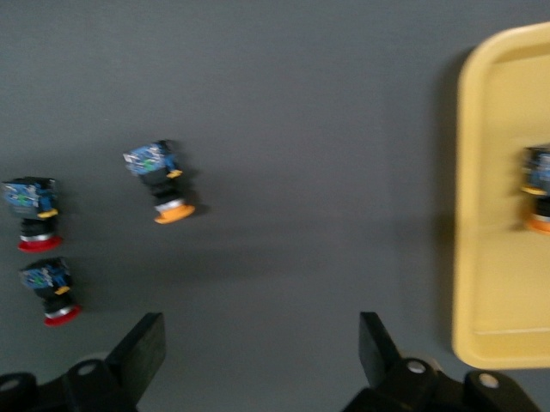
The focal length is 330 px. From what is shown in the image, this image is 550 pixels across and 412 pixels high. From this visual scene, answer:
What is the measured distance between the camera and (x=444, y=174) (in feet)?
1.042

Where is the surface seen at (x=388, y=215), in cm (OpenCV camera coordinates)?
(11.2, 0.8, 33.8)

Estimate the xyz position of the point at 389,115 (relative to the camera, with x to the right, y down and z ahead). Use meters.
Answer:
(0.103, -0.084, 0.304)

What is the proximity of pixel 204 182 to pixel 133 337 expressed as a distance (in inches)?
9.24

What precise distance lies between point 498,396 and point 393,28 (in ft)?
0.921

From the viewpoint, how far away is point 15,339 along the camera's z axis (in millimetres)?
458

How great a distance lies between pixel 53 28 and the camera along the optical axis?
30.8 cm

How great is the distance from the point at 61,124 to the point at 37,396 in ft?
1.046

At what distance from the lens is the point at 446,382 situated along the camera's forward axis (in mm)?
104

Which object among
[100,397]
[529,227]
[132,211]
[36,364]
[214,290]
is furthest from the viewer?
[36,364]

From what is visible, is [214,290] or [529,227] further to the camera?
[214,290]

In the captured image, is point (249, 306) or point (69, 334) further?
point (69, 334)

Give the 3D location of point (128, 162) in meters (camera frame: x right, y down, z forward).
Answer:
(-0.144, -0.043, 0.321)

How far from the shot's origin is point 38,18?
0.307m

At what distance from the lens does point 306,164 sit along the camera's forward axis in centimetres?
32.9

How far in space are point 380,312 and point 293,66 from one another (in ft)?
0.924

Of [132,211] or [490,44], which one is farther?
[132,211]

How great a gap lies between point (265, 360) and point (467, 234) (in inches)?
11.15

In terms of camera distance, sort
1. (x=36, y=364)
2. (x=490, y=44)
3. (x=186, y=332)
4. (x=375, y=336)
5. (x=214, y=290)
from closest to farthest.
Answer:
(x=375, y=336)
(x=490, y=44)
(x=214, y=290)
(x=186, y=332)
(x=36, y=364)

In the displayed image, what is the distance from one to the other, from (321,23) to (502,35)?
0.138m

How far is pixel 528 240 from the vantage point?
331 millimetres

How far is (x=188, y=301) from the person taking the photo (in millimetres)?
404

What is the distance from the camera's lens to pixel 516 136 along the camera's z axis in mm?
296
